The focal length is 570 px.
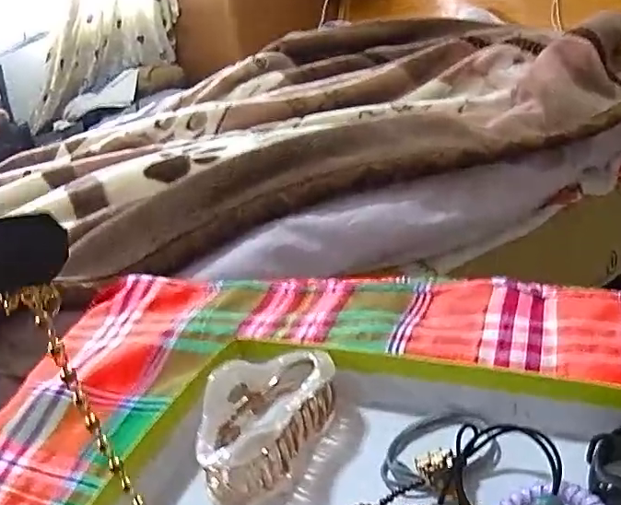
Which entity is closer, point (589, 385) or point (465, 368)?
point (589, 385)

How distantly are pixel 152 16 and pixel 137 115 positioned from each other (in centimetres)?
96.9

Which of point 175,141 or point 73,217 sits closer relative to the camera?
point 73,217

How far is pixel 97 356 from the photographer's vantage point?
382 millimetres

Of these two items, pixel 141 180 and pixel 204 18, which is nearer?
pixel 141 180

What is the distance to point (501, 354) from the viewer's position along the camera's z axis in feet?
0.945

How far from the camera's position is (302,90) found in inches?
44.84

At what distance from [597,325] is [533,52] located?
2.818 feet

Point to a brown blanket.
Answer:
(278, 129)

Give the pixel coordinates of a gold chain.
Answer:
[94, 415]

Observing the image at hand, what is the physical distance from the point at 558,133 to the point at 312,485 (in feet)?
1.896

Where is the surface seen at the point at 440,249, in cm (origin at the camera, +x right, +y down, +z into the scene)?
(15.1, -0.5, 65.4)

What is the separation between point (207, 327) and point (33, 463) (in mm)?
147

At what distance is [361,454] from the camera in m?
0.253

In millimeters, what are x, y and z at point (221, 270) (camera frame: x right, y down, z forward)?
(-90, 15, 575)

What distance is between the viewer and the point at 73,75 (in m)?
2.322

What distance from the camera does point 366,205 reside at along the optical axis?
616 mm

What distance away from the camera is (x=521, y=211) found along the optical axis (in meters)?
0.682

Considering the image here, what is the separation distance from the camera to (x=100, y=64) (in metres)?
2.403
